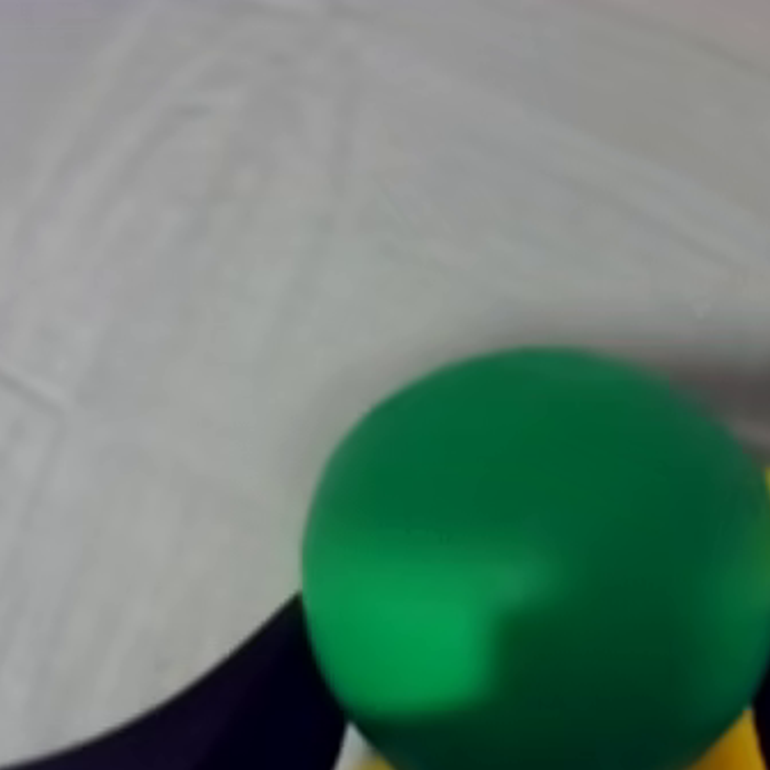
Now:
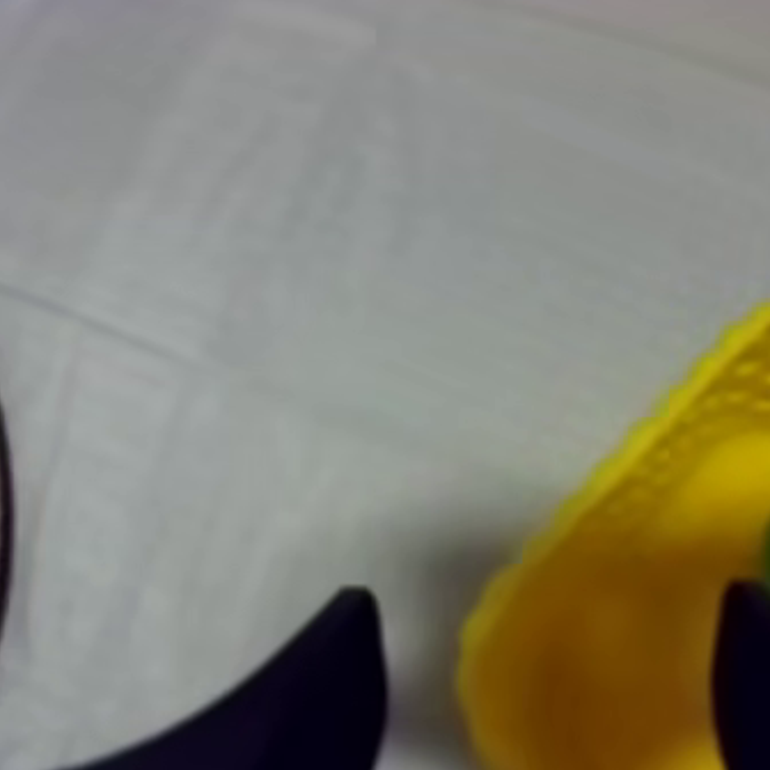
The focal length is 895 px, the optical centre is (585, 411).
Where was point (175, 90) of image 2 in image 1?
[71, 62]
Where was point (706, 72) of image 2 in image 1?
[720, 64]
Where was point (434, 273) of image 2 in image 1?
[339, 319]
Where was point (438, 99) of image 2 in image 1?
[372, 85]
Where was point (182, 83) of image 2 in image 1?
[79, 53]
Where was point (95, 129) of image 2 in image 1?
out of view
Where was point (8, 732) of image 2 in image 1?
out of view
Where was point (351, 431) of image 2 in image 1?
[226, 515]
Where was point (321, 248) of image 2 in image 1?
[210, 277]
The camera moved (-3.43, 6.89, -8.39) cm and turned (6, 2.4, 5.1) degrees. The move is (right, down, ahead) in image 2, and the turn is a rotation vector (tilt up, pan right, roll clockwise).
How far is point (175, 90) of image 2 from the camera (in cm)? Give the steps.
Match in image 1: (71, 62)
Lens distortion: too large to triangulate
Depth ≈ 40.1 cm
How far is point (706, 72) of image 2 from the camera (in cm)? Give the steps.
Match in image 1: (720, 64)
Lens distortion: too large to triangulate
Depth ≈ 43.7 cm
